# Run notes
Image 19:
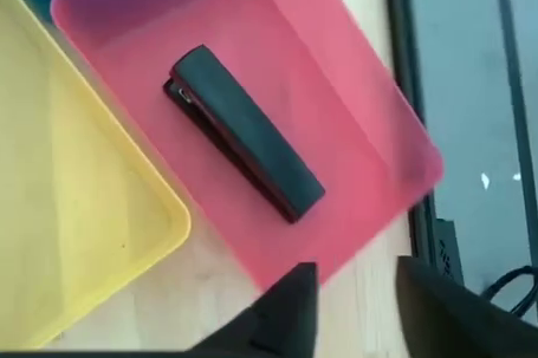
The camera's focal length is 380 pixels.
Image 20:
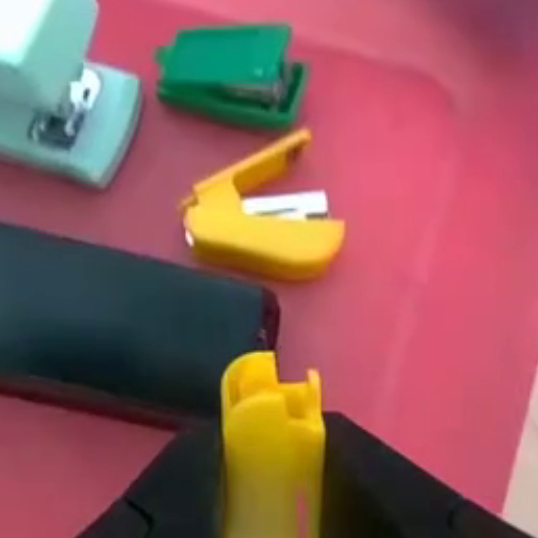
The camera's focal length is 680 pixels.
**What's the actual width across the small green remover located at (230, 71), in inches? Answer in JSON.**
{"estimate_in": 1.0}

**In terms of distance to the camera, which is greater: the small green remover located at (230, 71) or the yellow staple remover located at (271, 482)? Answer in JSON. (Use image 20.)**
{"estimate": "small green remover"}

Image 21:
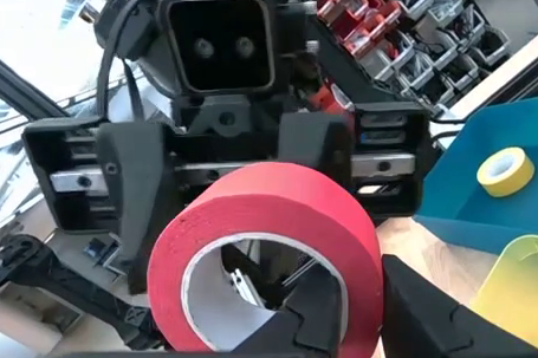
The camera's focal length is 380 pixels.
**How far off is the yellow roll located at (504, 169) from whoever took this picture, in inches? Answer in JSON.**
{"estimate_in": 17.9}

